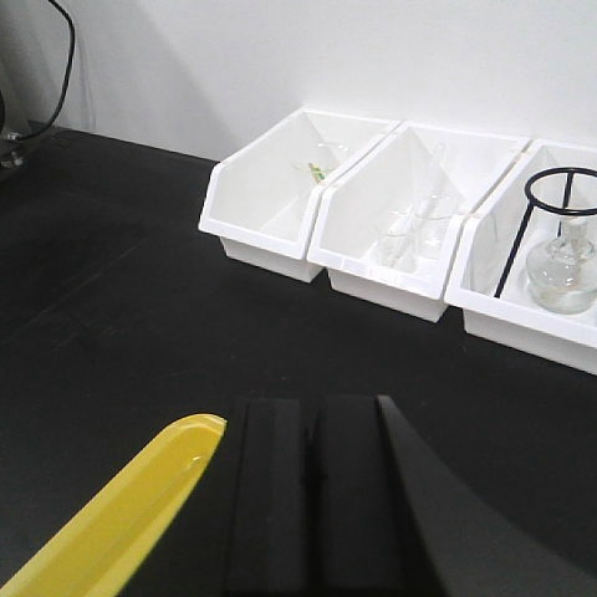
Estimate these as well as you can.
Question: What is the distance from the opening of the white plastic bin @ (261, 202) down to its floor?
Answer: around 105mm

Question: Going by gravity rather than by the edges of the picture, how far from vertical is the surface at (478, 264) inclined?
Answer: around 8 deg

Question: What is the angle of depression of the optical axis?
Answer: around 39 deg

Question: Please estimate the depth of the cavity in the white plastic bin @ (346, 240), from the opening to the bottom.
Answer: around 106mm

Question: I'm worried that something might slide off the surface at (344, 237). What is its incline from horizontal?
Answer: around 85 deg

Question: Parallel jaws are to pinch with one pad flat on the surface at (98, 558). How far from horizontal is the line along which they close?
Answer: around 36 deg

